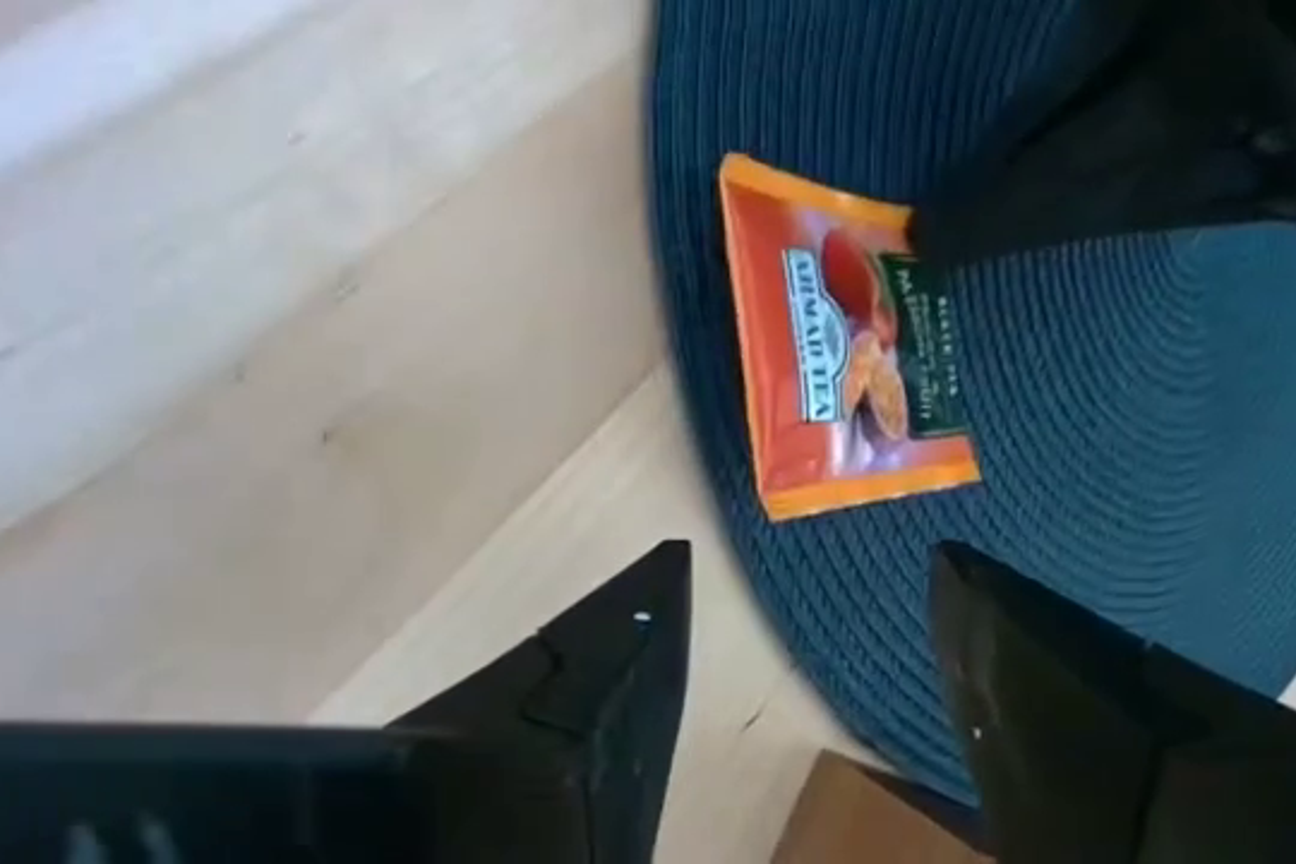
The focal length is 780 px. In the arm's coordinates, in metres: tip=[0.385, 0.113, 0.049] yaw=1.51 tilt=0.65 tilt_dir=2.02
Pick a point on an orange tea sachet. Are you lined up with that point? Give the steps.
Orange tea sachet: at (831, 337)
Going straight down, the gripper lands at: (614, 524)
Offset right in the picture ≈ 0.049 m
Offset up in the picture ≈ 0.039 m
Picture right, in the arm's axes = (cos(yaw), sin(yaw)) = (cos(1.51), sin(1.51)) = (0.061, 0.998)
Picture up, in the arm's axes = (-sin(yaw), cos(yaw)) = (-0.998, 0.061)
Move = offset right × picture right + offset up × picture up = 0.049 × (0.061, 0.998) + 0.039 × (-0.998, 0.061) = (-0.036, 0.051) m
New position = tip + move = (0.385, 0.113) + (-0.036, 0.051) = (0.349, 0.164) m
Distance to move = √((-0.036)² + 0.051²) = 0.062 m
Lined up (within 0.02 m)? 0.062 ≥ 0.02, so no
